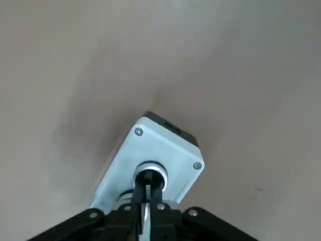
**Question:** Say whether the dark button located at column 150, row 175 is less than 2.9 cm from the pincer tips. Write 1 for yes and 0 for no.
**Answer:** 1

